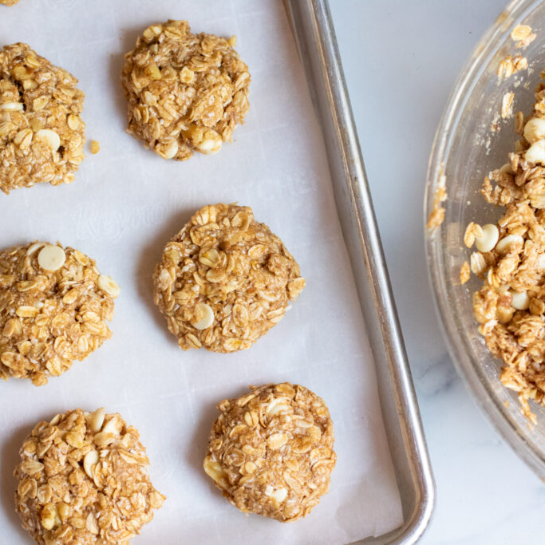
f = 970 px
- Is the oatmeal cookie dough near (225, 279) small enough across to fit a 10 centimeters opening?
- yes
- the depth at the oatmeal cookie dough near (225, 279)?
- From the viewpoint of this photo, the oatmeal cookie dough near (225, 279) is 38.1 centimeters away.
